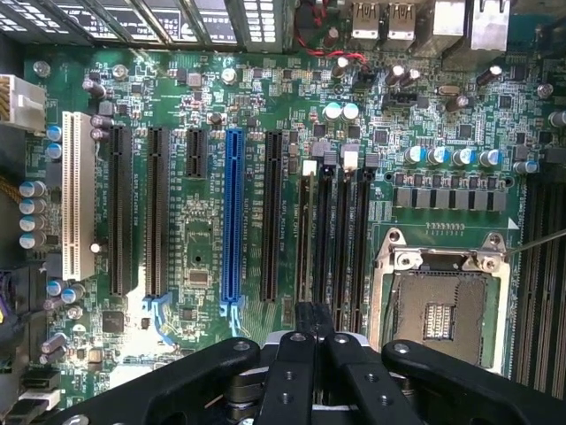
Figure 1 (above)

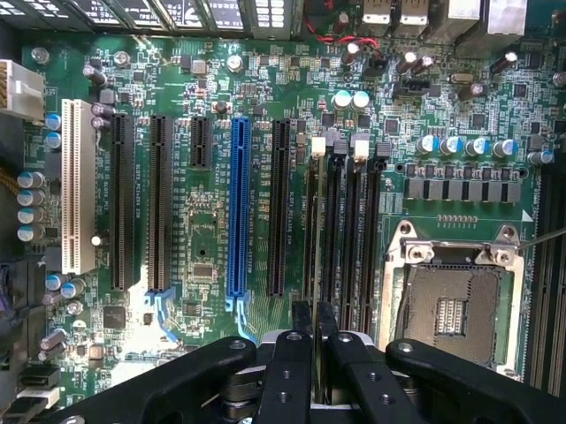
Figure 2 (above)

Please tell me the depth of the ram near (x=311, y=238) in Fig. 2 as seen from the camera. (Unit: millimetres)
roughly 182 mm
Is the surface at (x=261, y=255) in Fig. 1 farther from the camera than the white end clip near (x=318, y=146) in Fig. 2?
yes
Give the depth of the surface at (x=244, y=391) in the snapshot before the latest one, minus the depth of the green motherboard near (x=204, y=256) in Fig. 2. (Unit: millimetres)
-85 mm
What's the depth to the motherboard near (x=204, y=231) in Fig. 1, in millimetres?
roughly 189 mm
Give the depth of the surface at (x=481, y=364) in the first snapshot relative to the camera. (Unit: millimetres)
roughly 194 mm
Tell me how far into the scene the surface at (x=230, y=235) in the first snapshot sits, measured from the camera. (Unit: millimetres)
roughly 184 mm
